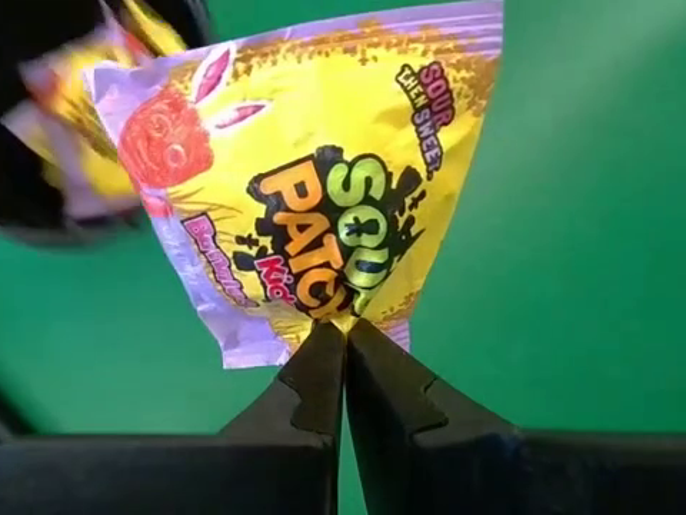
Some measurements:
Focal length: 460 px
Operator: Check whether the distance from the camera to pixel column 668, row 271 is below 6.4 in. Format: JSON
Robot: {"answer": false}
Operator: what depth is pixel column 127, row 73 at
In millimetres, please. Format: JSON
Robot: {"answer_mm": 90}
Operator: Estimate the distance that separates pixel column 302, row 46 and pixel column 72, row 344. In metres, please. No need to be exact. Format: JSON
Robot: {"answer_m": 0.29}
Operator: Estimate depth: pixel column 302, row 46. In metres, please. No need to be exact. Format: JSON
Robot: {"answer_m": 0.09}
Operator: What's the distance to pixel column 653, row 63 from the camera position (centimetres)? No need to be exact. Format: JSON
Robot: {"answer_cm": 35}
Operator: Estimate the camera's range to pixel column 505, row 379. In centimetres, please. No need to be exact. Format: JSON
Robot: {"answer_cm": 34}
